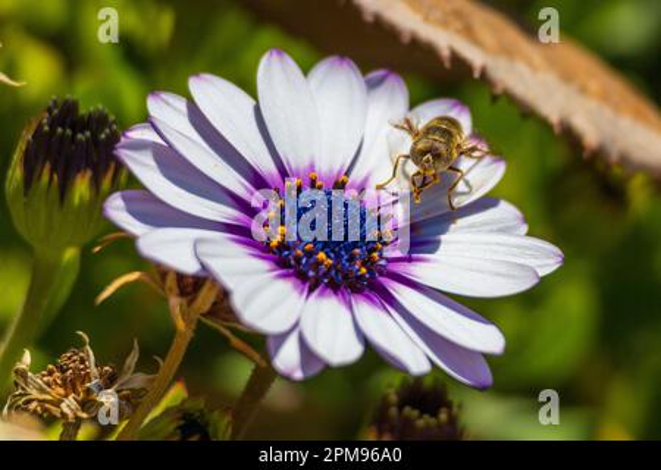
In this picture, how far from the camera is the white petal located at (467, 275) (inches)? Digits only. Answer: 8.6
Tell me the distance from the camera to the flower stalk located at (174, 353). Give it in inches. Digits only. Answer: 8.2
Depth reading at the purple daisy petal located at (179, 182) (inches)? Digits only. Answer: 8.3
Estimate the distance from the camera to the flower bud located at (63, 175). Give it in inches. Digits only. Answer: 8.9
